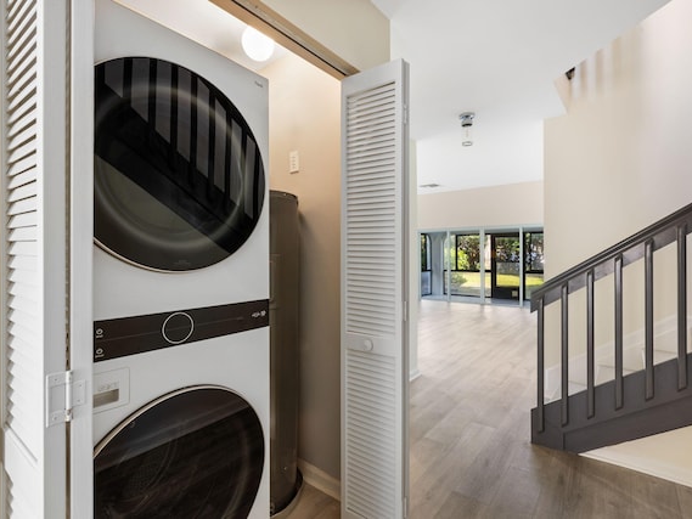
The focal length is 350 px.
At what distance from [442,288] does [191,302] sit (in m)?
8.96

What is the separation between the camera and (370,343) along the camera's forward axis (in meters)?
1.52

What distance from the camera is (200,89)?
3.02 feet

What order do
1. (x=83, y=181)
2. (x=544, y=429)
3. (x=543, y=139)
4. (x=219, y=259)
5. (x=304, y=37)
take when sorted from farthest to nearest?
(x=543, y=139), (x=544, y=429), (x=304, y=37), (x=219, y=259), (x=83, y=181)

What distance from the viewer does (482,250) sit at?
824 cm

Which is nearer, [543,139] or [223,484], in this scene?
[223,484]

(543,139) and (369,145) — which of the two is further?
(543,139)

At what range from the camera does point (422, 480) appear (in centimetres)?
201

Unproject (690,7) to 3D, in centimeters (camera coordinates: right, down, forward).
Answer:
(246, -180, 253)

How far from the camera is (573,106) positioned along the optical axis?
10.5ft

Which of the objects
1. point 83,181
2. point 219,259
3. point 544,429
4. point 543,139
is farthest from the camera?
point 543,139

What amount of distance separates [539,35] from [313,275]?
1847 millimetres

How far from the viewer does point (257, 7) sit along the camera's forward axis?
3.84ft

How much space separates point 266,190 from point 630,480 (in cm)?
258

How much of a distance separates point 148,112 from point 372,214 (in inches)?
36.4

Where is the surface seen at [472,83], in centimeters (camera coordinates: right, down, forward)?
(92, -128, 256)

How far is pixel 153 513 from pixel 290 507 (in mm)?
1180

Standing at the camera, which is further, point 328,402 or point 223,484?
point 328,402

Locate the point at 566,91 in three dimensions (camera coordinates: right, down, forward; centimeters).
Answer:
(196, -150, 314)

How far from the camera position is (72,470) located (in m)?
0.67

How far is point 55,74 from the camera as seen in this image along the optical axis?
2.13 ft

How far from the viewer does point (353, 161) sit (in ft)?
5.18

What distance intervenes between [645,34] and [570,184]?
1.21 m
